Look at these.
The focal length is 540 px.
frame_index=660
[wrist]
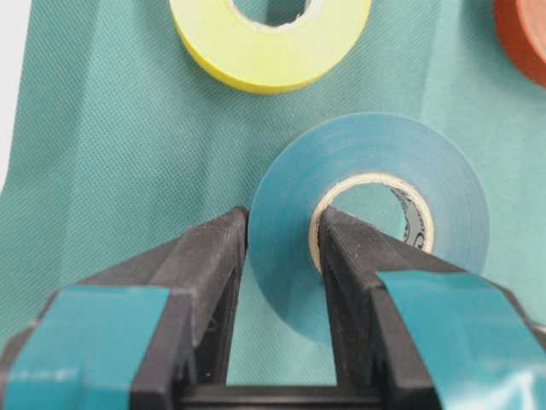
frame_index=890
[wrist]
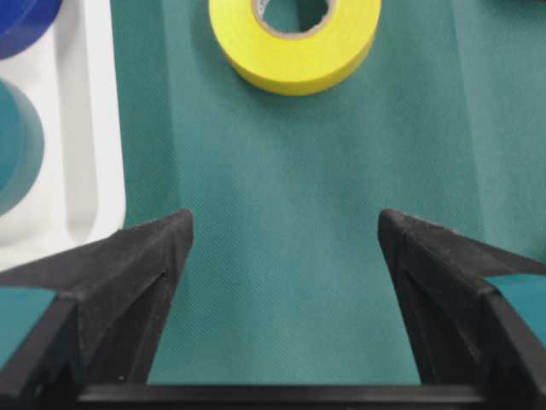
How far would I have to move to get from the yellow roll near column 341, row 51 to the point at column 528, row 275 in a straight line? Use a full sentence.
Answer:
The yellow roll near column 341, row 51 and the point at column 528, row 275 sit about 150 mm from each other.
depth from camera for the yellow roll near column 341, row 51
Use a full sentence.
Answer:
Seen from the camera, the yellow roll near column 341, row 51 lies at a depth of 227 mm.
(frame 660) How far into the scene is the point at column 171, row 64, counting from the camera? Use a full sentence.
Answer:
The camera sees the point at column 171, row 64 at a depth of 209 mm.
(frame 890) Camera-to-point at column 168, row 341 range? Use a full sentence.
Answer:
The distance between the lens and the point at column 168, row 341 is 236 mm.
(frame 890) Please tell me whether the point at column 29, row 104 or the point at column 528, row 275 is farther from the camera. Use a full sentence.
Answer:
Depth comparison of the point at column 29, row 104 and the point at column 528, row 275: the farther is the point at column 29, row 104.
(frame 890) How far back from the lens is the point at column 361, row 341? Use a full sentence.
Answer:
From the lens, the point at column 361, row 341 is about 230 mm away.
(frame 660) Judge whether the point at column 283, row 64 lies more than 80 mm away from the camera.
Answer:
Yep.
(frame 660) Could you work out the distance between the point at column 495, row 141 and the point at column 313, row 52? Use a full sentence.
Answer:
The 3D distance between the point at column 495, row 141 and the point at column 313, row 52 comes to 90 mm.
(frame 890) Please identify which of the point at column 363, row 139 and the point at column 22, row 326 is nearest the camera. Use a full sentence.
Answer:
Comparing the point at column 363, row 139 and the point at column 22, row 326, the smaller distance from the camera belongs to the point at column 22, row 326.
